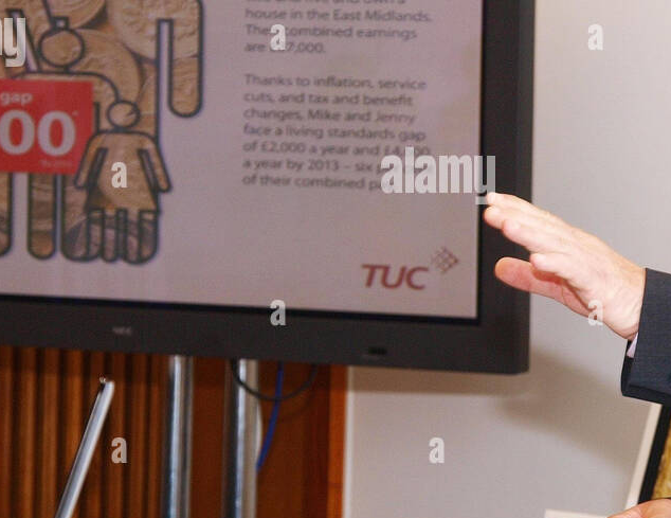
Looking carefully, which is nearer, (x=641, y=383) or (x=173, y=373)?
(x=641, y=383)

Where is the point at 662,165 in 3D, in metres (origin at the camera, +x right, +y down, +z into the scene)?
(0.67, -0.19, 2.96)

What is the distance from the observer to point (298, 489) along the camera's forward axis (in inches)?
141

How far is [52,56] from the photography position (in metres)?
3.05

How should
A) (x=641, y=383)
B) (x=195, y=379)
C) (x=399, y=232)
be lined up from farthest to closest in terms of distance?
(x=195, y=379)
(x=399, y=232)
(x=641, y=383)

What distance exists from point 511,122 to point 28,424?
61.2 inches

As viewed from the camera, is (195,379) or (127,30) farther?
(195,379)

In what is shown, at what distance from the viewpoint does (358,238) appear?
289 centimetres

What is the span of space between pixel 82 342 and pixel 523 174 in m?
0.97

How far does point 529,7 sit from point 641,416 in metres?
0.87

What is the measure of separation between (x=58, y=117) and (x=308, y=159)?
540mm

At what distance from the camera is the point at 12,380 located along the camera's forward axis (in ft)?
12.0

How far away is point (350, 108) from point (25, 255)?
750mm

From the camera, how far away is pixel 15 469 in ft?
12.1

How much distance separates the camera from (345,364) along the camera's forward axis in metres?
2.97

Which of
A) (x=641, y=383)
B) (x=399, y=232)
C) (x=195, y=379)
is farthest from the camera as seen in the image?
(x=195, y=379)

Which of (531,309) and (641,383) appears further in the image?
(531,309)

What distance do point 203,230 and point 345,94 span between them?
40 cm

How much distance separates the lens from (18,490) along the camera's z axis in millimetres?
3677

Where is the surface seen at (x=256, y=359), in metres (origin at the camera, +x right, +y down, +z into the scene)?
(-0.16, 0.20, 2.99)

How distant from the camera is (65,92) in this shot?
9.99 feet

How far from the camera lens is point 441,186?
2.85m

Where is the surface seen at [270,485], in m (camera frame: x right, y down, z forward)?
(-0.16, 0.55, 3.59)
